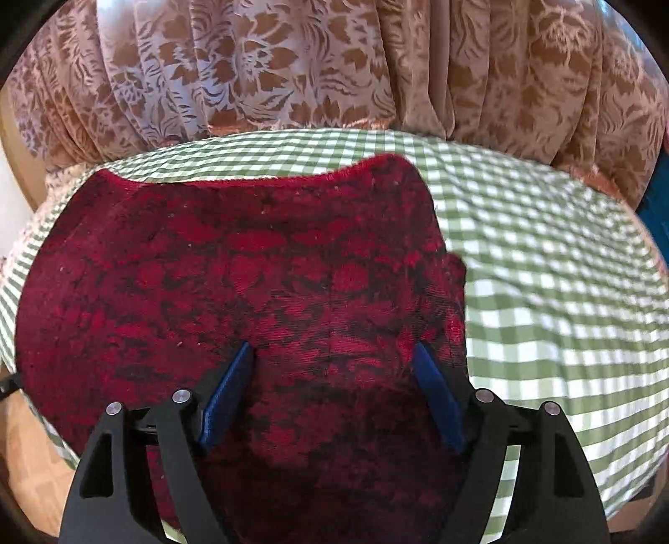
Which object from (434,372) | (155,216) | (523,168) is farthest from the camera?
(523,168)

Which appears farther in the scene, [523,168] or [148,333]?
[523,168]

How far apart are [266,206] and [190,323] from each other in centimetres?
9.3

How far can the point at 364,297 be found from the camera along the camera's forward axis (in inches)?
4.83

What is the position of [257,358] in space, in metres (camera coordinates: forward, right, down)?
(0.107, -0.034, 0.035)

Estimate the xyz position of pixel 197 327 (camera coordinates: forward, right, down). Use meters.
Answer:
(0.117, -0.069, 0.024)

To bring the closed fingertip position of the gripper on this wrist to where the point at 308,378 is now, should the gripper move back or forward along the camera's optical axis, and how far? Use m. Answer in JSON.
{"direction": "back", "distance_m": 0.027}

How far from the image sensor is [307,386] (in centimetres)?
10.0

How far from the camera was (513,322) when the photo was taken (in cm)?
16.5

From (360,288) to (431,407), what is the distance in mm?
65

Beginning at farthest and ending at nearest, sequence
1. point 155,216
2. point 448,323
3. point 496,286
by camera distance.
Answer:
point 496,286 → point 155,216 → point 448,323

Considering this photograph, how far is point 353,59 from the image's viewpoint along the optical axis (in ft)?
1.009

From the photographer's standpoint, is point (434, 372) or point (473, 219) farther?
point (473, 219)

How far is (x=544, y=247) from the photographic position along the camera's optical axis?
0.741 ft

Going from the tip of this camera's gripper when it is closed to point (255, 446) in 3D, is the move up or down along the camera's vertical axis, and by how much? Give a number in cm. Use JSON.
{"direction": "down", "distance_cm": 2.8}

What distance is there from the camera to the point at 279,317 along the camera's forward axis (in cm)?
11.9

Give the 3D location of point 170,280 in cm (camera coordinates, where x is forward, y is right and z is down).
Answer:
(13.0, -9.6, 0.1)

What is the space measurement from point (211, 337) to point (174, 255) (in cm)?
6.5

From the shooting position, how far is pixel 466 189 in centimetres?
28.6

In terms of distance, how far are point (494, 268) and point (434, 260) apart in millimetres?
130

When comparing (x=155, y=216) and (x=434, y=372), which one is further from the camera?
(x=155, y=216)

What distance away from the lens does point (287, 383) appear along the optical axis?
3.95 inches

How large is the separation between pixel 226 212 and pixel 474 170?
1.082 feet

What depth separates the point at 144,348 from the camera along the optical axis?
106mm

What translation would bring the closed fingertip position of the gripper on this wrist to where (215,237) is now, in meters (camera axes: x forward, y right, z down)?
(0.020, -0.075, -0.063)

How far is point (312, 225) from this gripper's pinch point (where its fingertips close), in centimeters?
7.5

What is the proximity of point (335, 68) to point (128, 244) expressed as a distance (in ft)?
1.400
